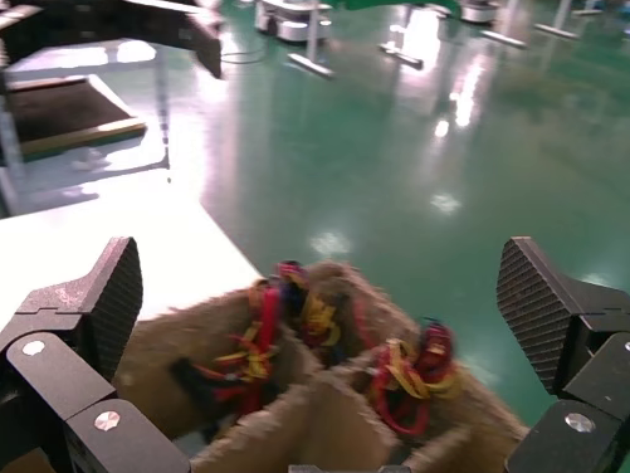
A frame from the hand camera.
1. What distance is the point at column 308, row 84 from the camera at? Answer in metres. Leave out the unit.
3.592
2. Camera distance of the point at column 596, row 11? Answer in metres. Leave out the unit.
6.007
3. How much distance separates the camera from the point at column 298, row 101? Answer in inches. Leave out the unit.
131.2
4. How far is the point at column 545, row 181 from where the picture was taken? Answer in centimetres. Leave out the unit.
279.9
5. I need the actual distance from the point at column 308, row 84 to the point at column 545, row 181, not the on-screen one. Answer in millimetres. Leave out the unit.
1604
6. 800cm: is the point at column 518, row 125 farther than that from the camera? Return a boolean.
False
